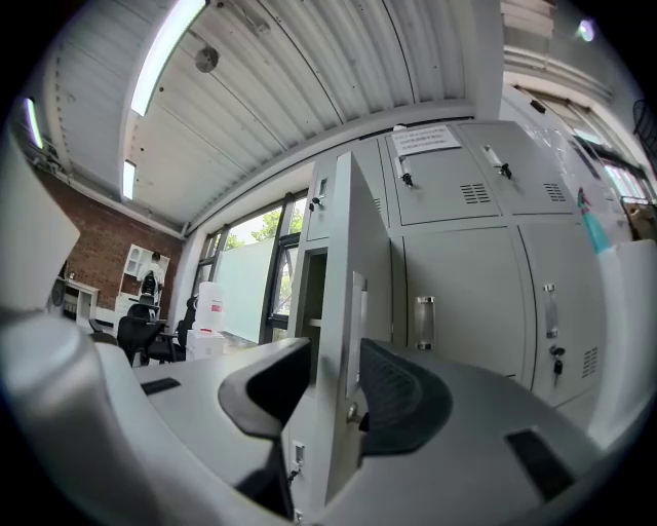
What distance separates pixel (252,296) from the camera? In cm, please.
about 172.5 centimetres

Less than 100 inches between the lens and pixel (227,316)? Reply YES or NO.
YES

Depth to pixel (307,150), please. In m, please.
about 1.354 metres

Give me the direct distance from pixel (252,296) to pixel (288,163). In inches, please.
about 62.7 inches

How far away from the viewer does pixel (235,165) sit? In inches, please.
about 66.3 inches

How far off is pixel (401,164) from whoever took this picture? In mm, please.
about 408 millimetres

